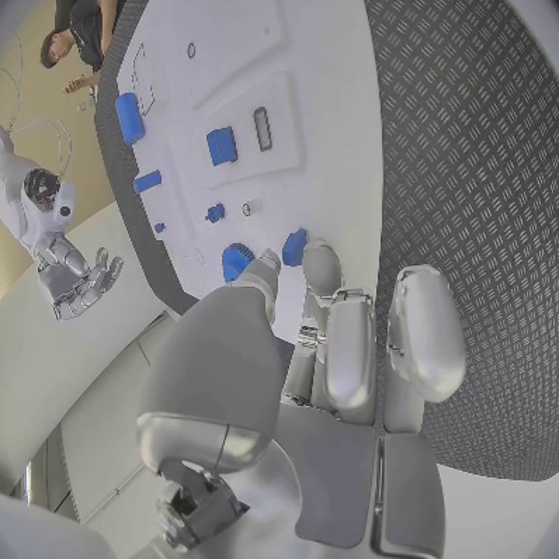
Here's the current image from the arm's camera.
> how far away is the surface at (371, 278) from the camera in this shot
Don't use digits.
Thirteen centimetres.
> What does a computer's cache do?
It keeps frequently used data close at hand so it can be accessed faster.
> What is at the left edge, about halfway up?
A robotic arm and hand
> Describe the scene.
A large silver and grey robotic hand reaches over a white board holding several blue pieces of different shapes. The board lies on a dark textured surface, with another robotic hand off to the left. A person with dark hair is in the background at the top left.
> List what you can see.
Two robotic hands, several blue pieces, a white board, a dark textured surface and a person.
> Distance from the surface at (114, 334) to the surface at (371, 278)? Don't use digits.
One hundred sixty-nine centimetres.
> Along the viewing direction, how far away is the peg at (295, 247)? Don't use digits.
Fourteen centimetres.
